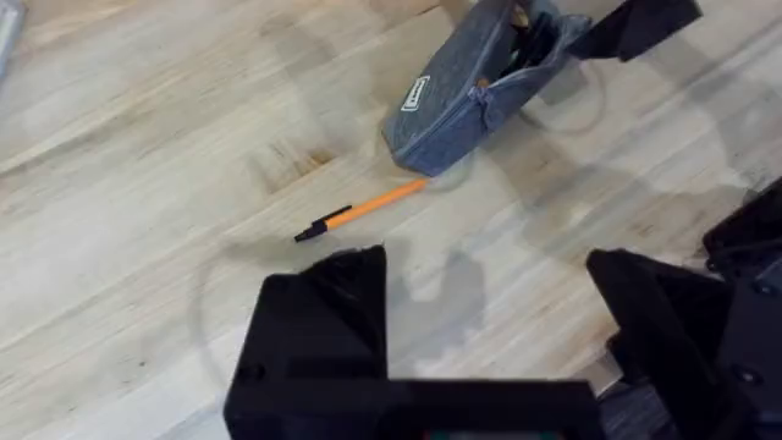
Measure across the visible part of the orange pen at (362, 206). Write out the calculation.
Real size ≈ 14.6 cm
Edge pixels: (294, 237), (426, 178)
Size in the image = √((426 − 294)² + (237 − 178)²) = 145 px
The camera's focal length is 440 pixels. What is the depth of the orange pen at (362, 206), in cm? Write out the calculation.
Distance = focal length × real size ÷ size in the image = 440 × 14.6 ÷ 145 = 44.3 cm
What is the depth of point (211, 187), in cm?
42.9
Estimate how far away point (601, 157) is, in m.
0.503
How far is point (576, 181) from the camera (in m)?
0.495
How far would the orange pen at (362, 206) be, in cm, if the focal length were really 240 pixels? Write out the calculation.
Distance = focal length × real size ÷ size in the image = 240 × 14.6 ÷ 145 = 24.2 cm
